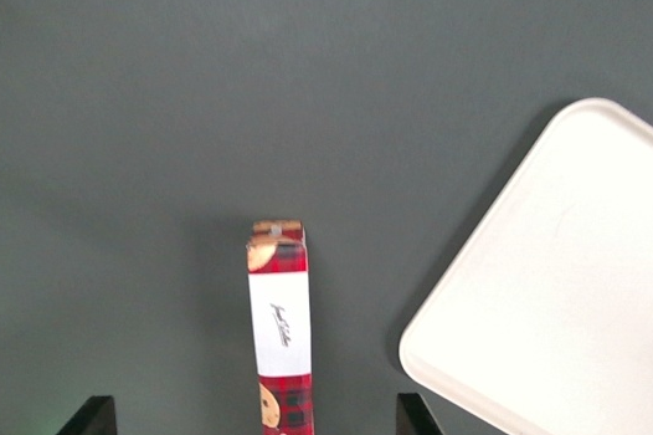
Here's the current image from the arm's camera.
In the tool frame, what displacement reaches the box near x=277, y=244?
0.2 in right, 0.9 in up, 6.4 in forward
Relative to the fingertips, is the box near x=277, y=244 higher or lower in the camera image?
higher
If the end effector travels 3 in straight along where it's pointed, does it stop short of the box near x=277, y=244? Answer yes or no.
yes
